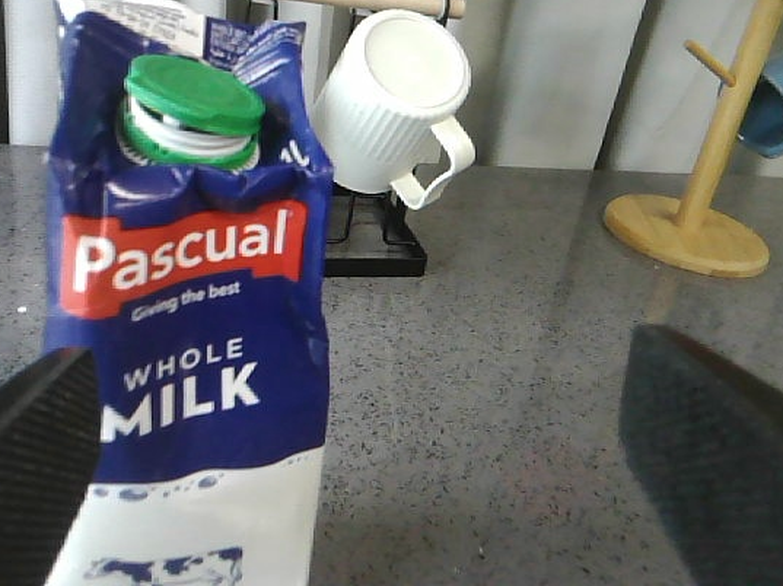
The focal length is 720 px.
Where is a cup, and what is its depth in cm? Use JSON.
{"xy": [394, 91], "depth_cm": 40.0}
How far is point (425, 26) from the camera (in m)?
0.428
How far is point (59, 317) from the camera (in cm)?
14.6
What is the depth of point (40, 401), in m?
0.099
